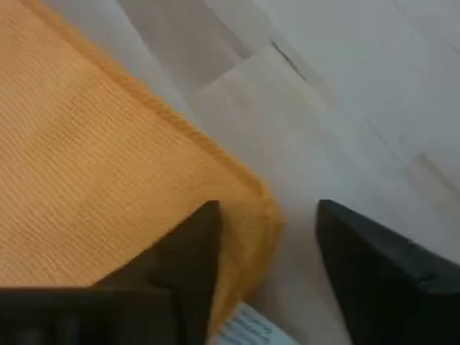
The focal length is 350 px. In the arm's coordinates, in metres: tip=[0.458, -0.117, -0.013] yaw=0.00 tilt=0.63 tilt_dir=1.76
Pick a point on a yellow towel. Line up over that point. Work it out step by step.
Yellow towel: at (51, 170)
Spot straight below the gripper: (269, 211)
Offset right in the picture: about -0.073 m
Offset up in the picture: about 0.013 m
Picture right, in the arm's axes = (cos(yaw), sin(yaw)) = (cos(0.00), sin(0.00)) = (1.000, 0.000)
Picture up, in the arm's axes = (-sin(yaw), cos(yaw)) = (0.000, 1.000)
Move = offset right * picture right + offset up * picture up = -0.073 * (1.000, 0.000) + 0.013 * (0.000, 1.000) = (-0.073, 0.013) m
Target = tip + move = (0.458, -0.117) + (-0.073, 0.013) = (0.385, -0.104) m
Length of the move = sqrt((-0.073)^2 + 0.013^2) = 0.074 m
Already lined up (within 0.02 m)? 0.074 >= 0.02, so no
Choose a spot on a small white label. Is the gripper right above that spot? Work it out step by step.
Small white label: at (248, 329)
Spot straight below the gripper: (269, 211)
Offset right in the picture: about -0.007 m
Offset up in the picture: about -0.034 m
Picture right, in the arm's axes = (cos(yaw), sin(yaw)) = (cos(0.00), sin(0.00)) = (1.000, 0.000)
Picture up, in the arm's axes = (-sin(yaw), cos(yaw)) = (0.000, 1.000)
Move = offset right * picture right + offset up * picture up = -0.007 * (1.000, 0.000) + (-0.034) * (0.000, 1.000) = (-0.007, -0.034) m
Target = tip + move = (0.458, -0.117) + (-0.007, -0.034) = (0.451, -0.151) m
Length of the move = sqrt((-0.007)^2 + (-0.034)^2) = 0.035 m
Lined up (within 0.02 m)? 0.035 >= 0.02, so no
